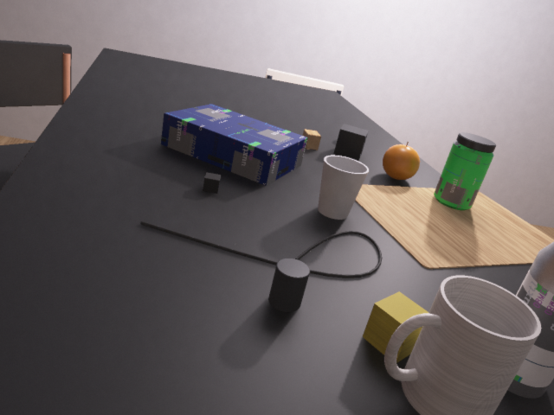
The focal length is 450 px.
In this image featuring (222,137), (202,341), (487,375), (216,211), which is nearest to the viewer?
(487,375)

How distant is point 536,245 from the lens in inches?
30.28

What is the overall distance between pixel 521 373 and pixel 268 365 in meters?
0.244

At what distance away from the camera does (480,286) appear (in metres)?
0.405

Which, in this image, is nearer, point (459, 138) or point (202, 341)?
point (202, 341)

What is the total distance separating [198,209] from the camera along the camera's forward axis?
644 millimetres

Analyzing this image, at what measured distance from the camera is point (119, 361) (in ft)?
1.247

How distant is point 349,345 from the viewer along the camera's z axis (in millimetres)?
450

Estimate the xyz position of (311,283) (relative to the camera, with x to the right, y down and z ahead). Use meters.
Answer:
(0.041, 0.090, 0.535)

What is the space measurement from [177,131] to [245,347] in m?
0.493

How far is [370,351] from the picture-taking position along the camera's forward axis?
1.469ft

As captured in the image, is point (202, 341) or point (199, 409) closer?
point (199, 409)

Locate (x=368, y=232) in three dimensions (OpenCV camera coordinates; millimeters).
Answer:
(140, 38, 689)

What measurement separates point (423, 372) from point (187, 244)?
12.17 inches

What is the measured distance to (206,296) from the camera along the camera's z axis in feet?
1.560

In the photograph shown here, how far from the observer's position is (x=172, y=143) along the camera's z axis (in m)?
0.825

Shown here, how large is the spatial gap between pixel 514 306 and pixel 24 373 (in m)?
0.403
